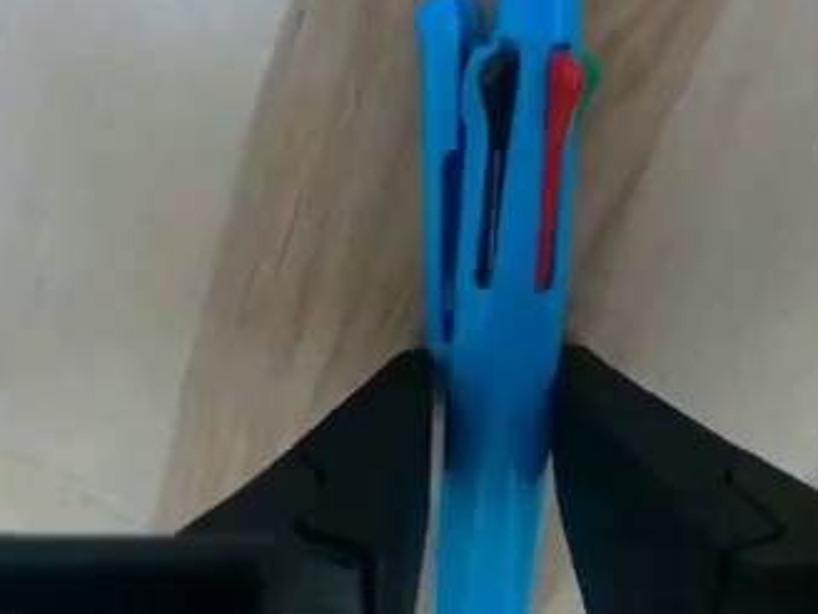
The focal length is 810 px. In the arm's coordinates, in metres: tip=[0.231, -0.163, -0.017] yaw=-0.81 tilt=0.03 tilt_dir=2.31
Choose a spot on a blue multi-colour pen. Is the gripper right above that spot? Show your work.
Blue multi-colour pen: pixel (502, 163)
Where the gripper would land: (493, 388)
Offset right in the picture ≈ -0.001 m
Offset up in the picture ≈ 0.034 m
Picture right, in the arm's axes = (cos(yaw), sin(yaw)) = (cos(-0.81), sin(-0.81)) = (0.689, -0.724)
Picture up, in the arm's axes = (-sin(yaw), cos(yaw)) = (0.724, 0.689)
Move = offset right * picture right + offset up * picture up = -0.001 * (0.689, -0.724) + 0.034 * (0.724, 0.689) = (0.024, 0.024) m
New position = tip + move = (0.231, -0.163) + (0.024, 0.024) = (0.255, -0.139) m
Distance to move = sqrt(0.024^2 + 0.024^2) = 0.034 m
Lined up (within 0.02 m)? 0.034 >= 0.02, so no
